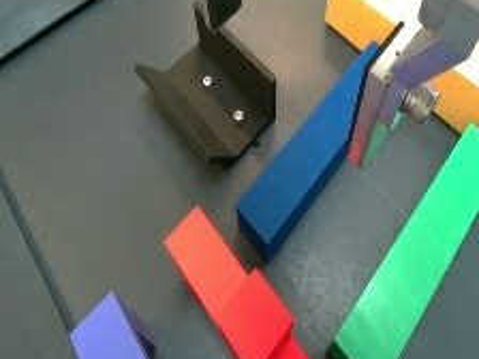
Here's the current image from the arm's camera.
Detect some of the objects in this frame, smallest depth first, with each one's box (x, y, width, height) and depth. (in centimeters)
1. red block: [165, 207, 83, 116], 22.1 cm
2. blue block: [235, 43, 146, 218], 27.3 cm
3. black metal bracket: [135, 4, 141, 161], 36.3 cm

